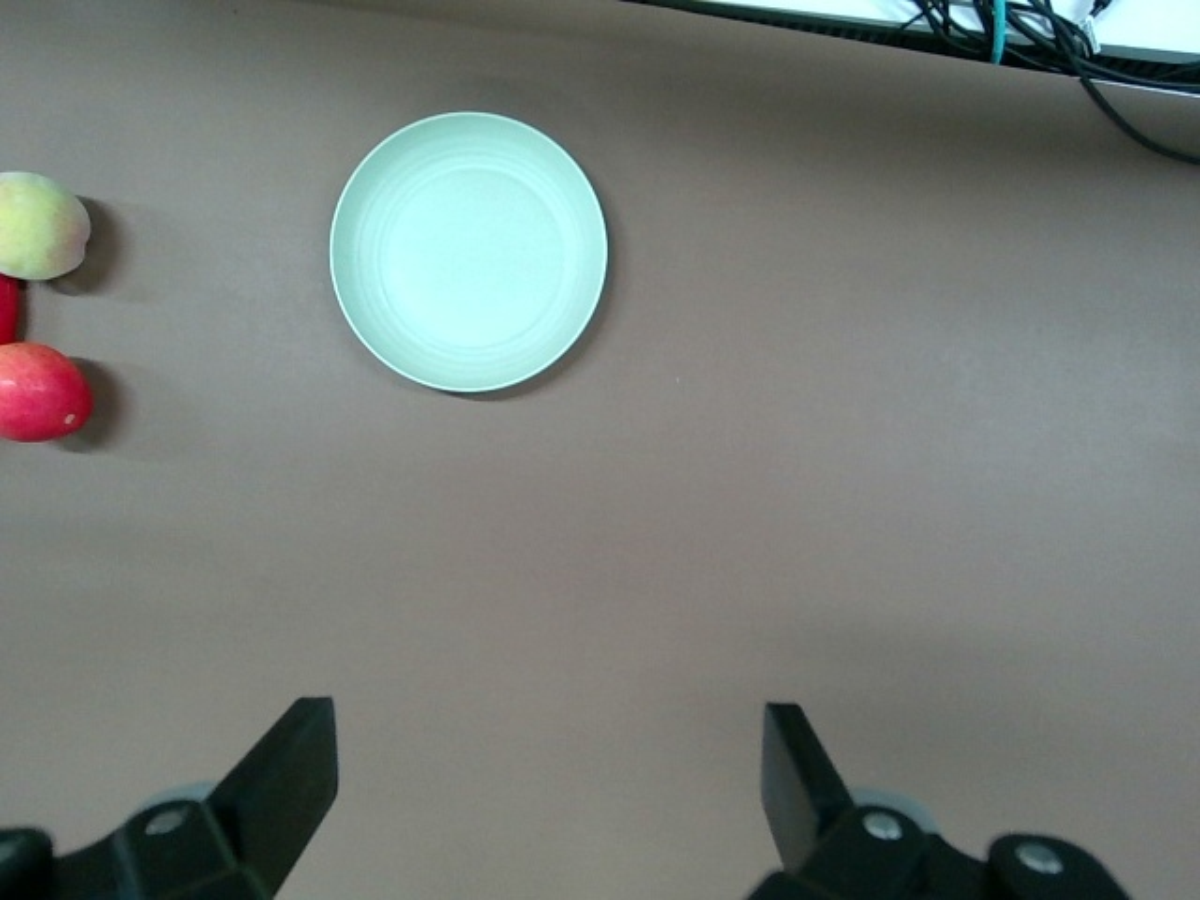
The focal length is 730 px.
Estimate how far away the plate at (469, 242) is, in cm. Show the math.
Real size ≈ 22.6 cm
Opposite edges: (468, 113), (468, 390)
Apparent size = 390 - 113 = 277 px
Depth = focal length × real size / apparent size = 730 × 22.6 / 277 = 59.6 cm
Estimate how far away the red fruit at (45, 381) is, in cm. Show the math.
Real size ≈ 7.5 cm
Opposite edges: (45, 345), (45, 439)
Apparent size = 439 - 345 = 94 px
Depth = focal length × real size / apparent size = 730 × 7.5 / 94 = 58.2 cm
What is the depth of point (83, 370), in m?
0.622
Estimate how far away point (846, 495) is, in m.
0.616
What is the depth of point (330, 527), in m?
0.626
